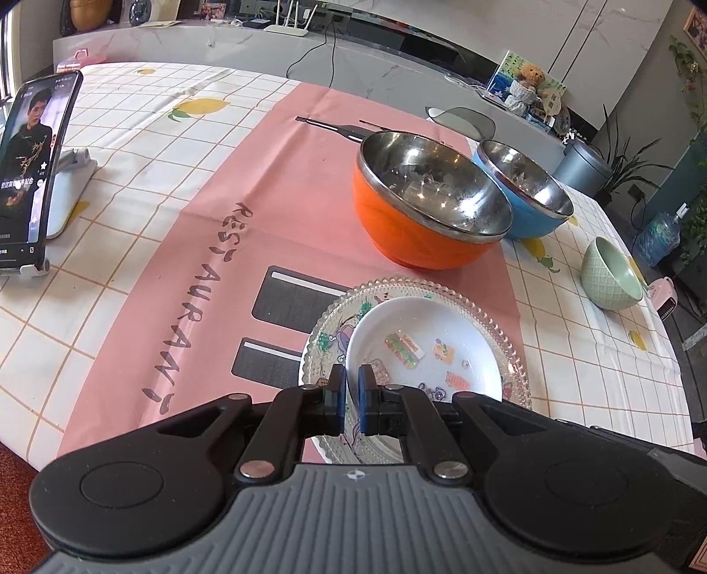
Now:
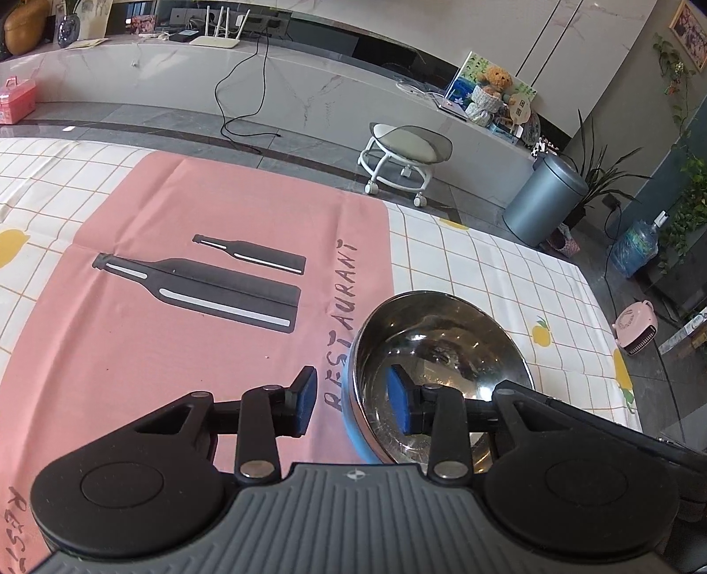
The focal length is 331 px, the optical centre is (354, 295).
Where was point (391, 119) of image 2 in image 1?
[442, 105]
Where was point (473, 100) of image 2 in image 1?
[510, 93]
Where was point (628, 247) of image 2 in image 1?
[652, 236]
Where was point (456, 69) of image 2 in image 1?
[496, 65]
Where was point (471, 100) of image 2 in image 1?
[509, 93]
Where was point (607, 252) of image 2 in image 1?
[633, 241]
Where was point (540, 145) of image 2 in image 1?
[570, 134]
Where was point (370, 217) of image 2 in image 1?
[456, 136]
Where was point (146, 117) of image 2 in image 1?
hidden
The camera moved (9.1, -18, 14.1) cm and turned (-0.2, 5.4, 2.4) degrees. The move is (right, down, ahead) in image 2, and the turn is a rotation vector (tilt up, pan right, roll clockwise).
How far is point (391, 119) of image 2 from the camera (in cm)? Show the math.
Same point in image 1: (442, 105)
Lens distortion: too large to triangulate
Estimated depth ≈ 113.3 cm
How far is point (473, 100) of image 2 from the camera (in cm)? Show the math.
Same point in image 1: (510, 93)
Lens distortion: too large to triangulate
Estimated depth ≈ 118.3 cm
